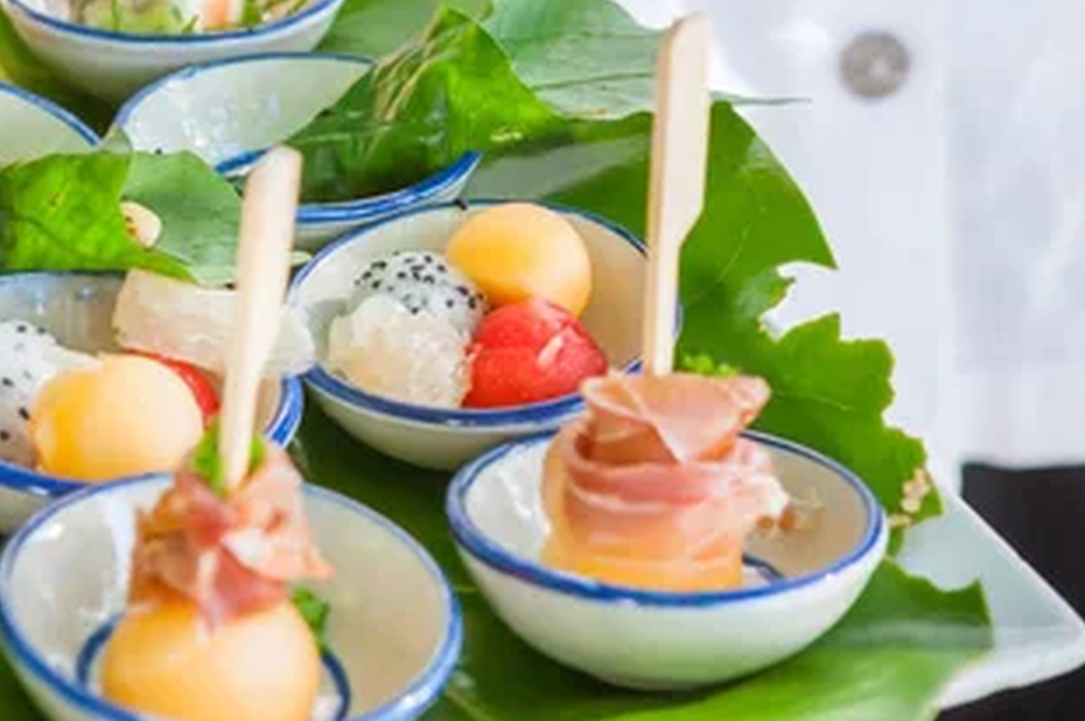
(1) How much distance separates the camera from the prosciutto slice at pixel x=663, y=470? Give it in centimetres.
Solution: 63.0 cm
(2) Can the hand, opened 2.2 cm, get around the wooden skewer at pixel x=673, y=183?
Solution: yep
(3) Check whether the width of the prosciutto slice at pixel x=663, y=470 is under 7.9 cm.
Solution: yep
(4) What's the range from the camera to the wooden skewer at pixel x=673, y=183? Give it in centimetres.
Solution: 65.5 cm
